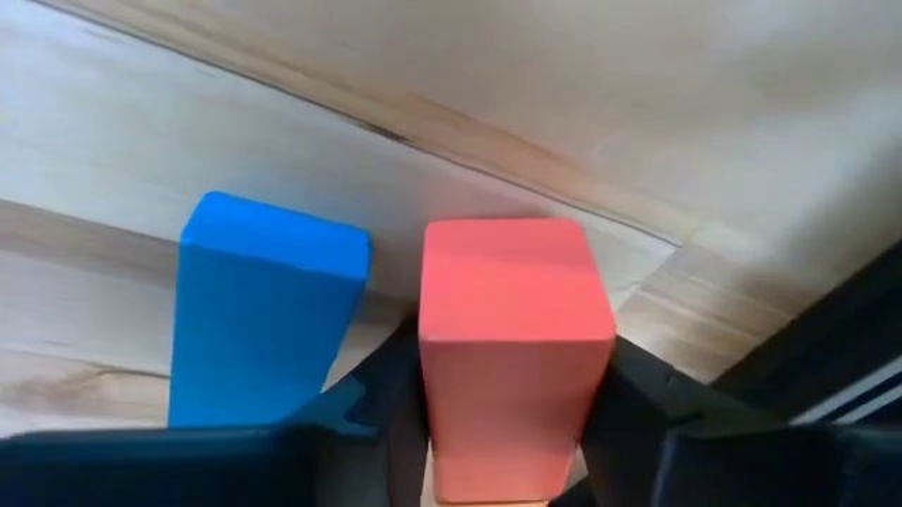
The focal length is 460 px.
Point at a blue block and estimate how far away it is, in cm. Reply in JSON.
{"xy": [261, 310], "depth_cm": 8.1}
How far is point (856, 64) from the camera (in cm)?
7.9
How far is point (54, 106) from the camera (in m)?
0.066
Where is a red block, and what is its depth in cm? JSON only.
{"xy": [515, 338], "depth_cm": 7.1}
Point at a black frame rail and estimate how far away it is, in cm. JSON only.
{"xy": [832, 380], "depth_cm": 11.8}
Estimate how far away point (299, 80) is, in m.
0.068
